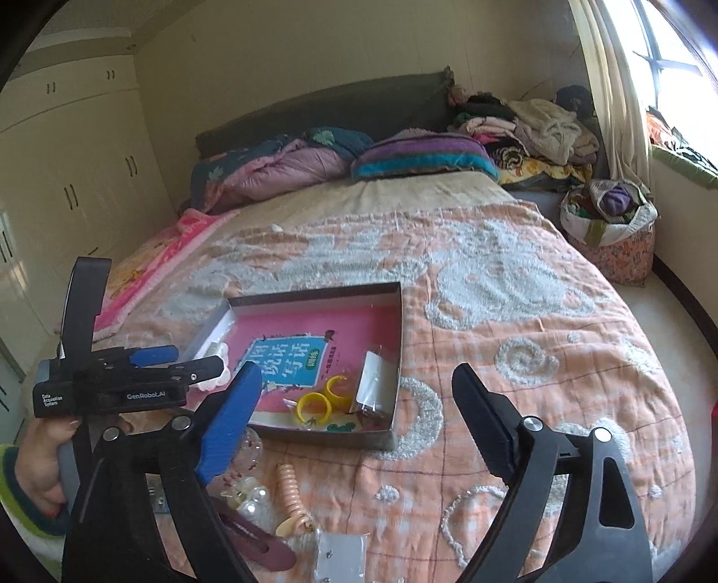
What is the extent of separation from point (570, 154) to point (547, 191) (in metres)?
0.278

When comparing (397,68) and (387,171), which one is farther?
(397,68)

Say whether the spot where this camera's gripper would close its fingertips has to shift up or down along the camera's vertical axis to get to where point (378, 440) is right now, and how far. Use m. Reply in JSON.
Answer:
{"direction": "down", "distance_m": 0.089}

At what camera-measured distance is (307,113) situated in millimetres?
1745

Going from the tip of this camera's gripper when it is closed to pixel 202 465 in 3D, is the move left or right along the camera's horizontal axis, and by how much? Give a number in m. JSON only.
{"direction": "left", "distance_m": 0.046}

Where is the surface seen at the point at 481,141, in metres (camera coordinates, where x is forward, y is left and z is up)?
(1.210, -0.673, 0.825)

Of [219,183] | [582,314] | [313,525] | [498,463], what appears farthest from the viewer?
[219,183]

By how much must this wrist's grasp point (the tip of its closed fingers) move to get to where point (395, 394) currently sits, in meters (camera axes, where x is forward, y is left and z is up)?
(0.109, -0.034, -0.055)

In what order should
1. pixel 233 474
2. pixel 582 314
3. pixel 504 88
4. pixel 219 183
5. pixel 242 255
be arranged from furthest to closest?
pixel 504 88 > pixel 219 183 > pixel 242 255 > pixel 582 314 > pixel 233 474

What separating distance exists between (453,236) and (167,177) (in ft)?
9.869

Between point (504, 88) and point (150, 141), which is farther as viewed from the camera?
point (150, 141)

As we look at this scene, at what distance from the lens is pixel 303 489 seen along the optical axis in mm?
205

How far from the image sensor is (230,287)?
1.774 ft

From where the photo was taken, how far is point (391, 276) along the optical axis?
47.1 cm

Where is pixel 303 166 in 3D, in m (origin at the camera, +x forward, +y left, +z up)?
(1.233, 0.263, 0.624)

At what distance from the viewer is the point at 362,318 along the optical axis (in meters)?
0.387

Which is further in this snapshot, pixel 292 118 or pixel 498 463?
pixel 292 118

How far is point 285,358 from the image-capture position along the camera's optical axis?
1.133 feet

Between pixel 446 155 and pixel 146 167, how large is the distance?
2836 millimetres

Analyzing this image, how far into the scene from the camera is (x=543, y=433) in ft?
0.207

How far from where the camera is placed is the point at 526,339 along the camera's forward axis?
0.278m

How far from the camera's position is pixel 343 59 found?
1576 millimetres

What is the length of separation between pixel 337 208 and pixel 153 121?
9.008 feet

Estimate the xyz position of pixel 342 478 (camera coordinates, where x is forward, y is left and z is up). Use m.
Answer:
(0.207, 0.013, -0.166)

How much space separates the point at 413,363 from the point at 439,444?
106 millimetres

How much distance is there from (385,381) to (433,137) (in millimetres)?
1157

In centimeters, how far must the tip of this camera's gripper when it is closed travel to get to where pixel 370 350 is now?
20.6
